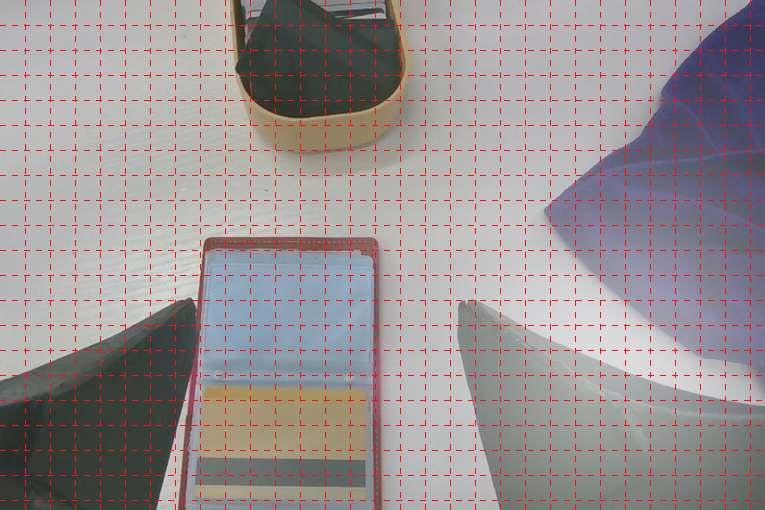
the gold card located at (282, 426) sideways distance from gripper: Left: 0.9 inches
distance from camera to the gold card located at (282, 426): 9.3 inches
